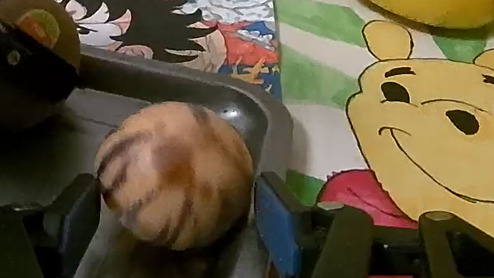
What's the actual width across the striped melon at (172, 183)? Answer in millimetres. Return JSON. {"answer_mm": 44}
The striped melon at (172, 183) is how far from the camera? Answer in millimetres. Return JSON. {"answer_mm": 132}
